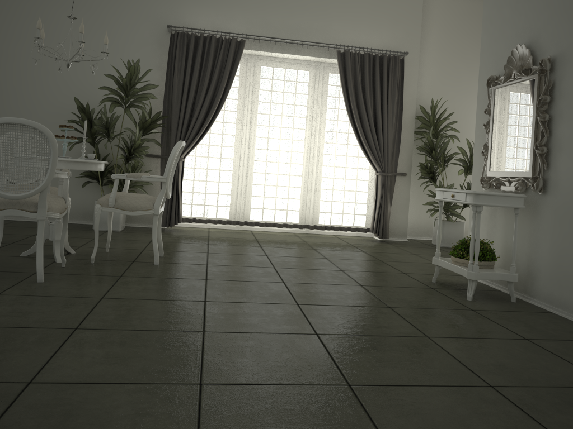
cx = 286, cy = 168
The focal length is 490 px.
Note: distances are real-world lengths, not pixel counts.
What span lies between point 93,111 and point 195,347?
4637 mm

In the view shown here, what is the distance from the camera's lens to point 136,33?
655 cm

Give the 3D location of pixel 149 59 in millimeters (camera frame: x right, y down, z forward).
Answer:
(-1829, -1445, 6576)

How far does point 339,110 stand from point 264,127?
109cm

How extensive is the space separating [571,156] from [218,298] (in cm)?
258

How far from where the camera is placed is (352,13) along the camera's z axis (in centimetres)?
700

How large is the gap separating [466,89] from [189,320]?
6241 millimetres

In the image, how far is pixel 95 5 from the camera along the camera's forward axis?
255 inches

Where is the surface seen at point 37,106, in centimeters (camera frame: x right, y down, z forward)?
(-321, -79, 636)

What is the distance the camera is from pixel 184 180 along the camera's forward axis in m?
6.60

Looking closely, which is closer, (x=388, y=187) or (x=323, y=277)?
(x=323, y=277)

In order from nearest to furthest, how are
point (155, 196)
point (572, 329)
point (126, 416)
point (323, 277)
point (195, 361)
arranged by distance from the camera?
point (126, 416) < point (195, 361) < point (572, 329) < point (323, 277) < point (155, 196)

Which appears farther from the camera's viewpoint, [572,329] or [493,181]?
[493,181]

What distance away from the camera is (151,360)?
81.9 inches

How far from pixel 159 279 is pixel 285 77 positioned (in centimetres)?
394

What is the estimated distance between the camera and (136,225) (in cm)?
654

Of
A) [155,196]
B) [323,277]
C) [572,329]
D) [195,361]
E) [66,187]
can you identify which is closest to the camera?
[195,361]

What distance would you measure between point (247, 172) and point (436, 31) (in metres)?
3.62

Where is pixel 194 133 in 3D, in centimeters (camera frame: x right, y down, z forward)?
(-118, -45, 636)

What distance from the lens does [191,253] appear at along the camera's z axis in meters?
4.78

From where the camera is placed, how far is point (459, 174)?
23.8 ft

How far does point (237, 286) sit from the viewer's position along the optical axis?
3.54 m

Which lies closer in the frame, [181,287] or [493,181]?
[181,287]
